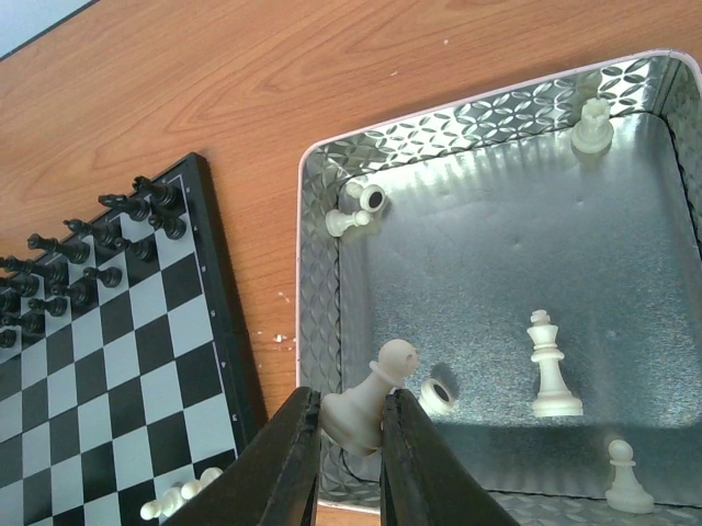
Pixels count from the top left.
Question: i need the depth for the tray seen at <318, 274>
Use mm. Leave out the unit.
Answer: 226

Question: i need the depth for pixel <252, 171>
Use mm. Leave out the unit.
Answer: 302

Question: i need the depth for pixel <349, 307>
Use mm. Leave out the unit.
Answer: 241

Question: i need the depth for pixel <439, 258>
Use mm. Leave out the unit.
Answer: 228

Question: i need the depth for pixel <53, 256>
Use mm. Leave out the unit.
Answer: 355

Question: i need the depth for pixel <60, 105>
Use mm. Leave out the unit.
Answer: 437

